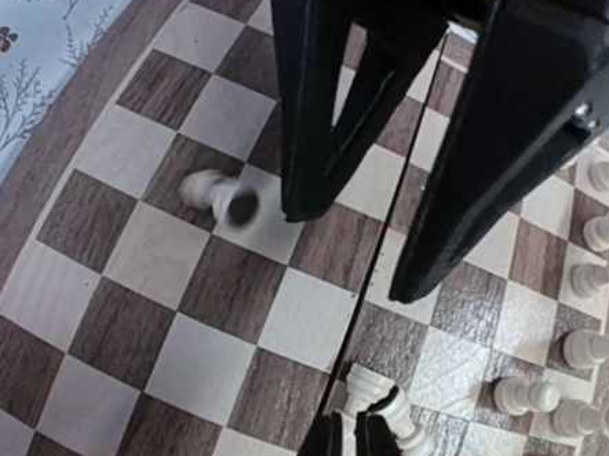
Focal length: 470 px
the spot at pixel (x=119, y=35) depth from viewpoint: 7.2 in
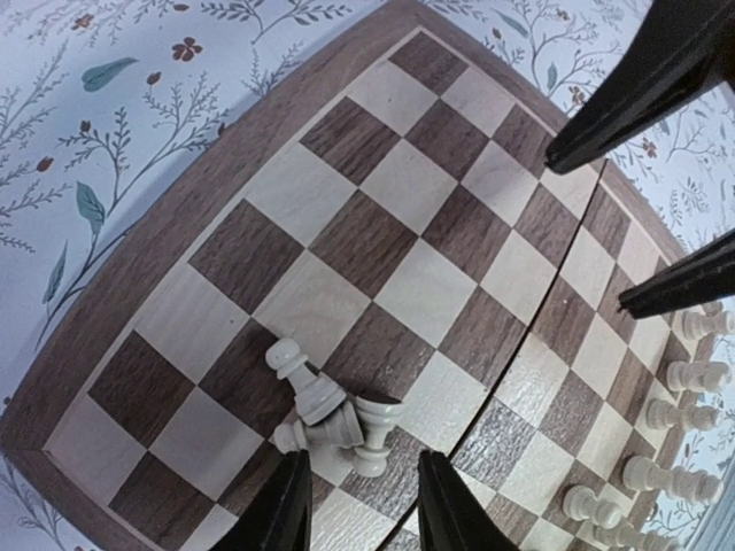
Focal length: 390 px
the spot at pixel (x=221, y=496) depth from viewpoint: 4.5 in
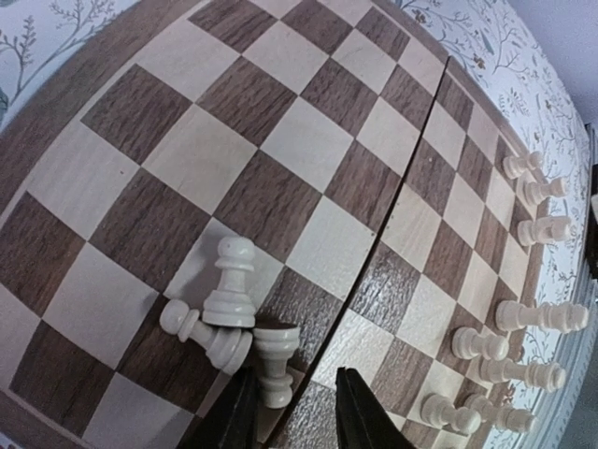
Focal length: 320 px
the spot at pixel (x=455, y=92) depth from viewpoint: 6.6 in
